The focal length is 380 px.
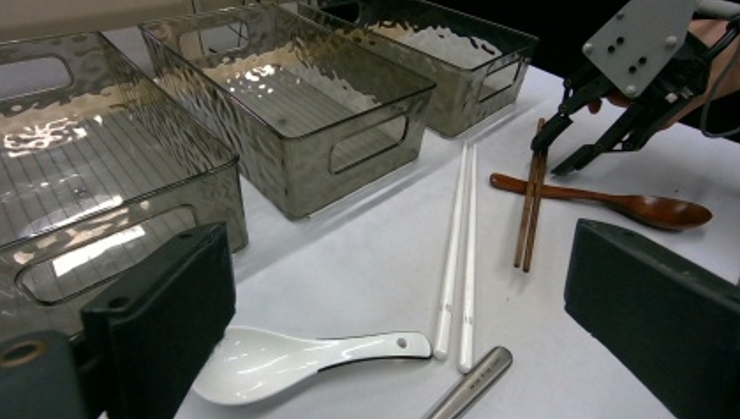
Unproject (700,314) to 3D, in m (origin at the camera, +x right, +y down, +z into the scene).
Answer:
(0.054, 0.017, 0.062)

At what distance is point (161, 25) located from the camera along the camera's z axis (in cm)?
38.7

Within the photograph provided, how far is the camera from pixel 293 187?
27.5cm

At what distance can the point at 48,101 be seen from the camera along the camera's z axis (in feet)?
1.177

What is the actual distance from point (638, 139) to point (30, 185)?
0.490 meters

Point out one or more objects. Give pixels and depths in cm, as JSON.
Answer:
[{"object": "white spoon", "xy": [279, 360], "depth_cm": 20.9}]

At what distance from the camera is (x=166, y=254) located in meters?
0.074

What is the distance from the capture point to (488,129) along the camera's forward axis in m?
0.429

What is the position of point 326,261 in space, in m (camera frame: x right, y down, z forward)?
(-0.031, 0.037, 0.273)

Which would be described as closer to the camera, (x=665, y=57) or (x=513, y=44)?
(x=665, y=57)

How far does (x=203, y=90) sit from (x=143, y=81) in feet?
0.151

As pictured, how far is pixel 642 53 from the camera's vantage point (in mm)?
262

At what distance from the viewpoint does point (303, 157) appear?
0.260 meters

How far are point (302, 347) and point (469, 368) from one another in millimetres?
97

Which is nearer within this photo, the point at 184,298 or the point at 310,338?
the point at 184,298

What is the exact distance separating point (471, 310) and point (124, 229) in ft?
0.682

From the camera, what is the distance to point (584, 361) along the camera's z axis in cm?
23.4

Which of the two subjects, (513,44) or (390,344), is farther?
(513,44)
